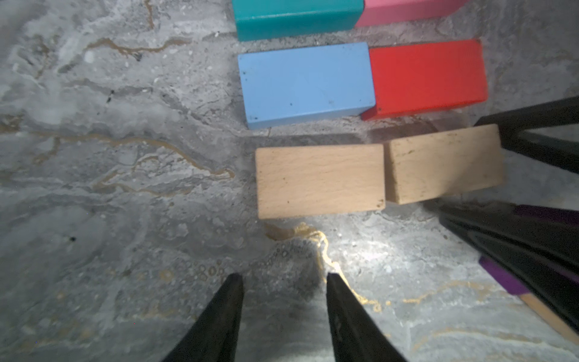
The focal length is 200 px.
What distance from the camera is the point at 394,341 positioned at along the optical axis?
108mm

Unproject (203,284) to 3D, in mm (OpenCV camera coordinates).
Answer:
(-40, 51, 98)

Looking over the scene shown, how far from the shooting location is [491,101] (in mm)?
117

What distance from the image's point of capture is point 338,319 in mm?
81

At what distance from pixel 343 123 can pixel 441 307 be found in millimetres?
110

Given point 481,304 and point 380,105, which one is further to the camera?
point 481,304

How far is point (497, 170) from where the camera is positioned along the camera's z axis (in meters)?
0.101

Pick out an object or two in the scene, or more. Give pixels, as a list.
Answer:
- purple block (501,275)

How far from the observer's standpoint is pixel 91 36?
0.094m

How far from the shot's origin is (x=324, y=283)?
0.105m

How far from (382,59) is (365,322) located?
0.330 feet

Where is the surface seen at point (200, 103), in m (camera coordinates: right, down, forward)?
(-0.041, -0.031, 0.099)

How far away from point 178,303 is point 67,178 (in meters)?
0.074

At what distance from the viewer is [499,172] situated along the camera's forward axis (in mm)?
101

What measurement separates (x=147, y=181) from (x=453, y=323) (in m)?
0.176

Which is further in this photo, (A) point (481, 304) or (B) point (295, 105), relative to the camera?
(A) point (481, 304)

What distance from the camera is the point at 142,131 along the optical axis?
0.096m
